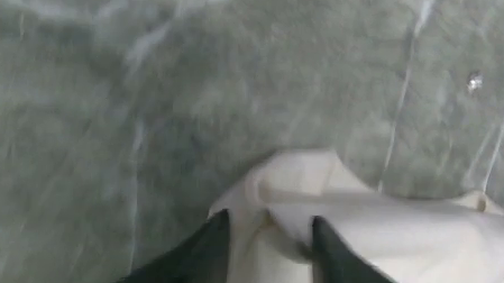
Q1. how far to the white cloth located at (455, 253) from the fingertips
Use inches.
A1. ~4.8 inches

